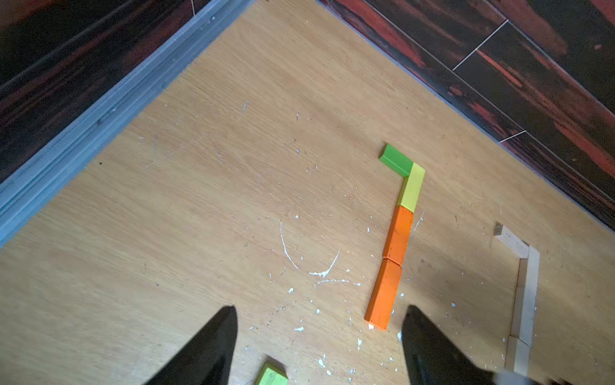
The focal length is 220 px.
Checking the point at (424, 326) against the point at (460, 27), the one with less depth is the point at (424, 326).
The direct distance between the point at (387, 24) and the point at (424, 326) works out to 52.1 centimeters.
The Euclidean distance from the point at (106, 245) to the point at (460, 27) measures 61.8 centimeters.
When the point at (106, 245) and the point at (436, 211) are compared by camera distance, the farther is the point at (436, 211).
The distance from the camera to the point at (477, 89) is 46.7 centimeters.
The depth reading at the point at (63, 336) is 21.1 centimeters.
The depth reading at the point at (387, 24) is 43.5 centimeters.
